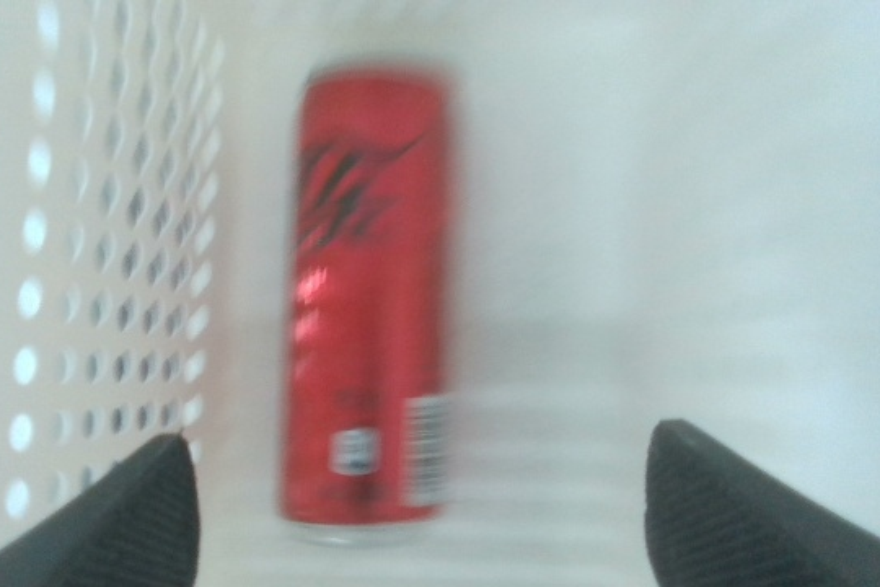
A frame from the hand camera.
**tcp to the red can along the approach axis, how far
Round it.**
Roughly 9 centimetres.

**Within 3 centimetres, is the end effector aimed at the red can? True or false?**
True.

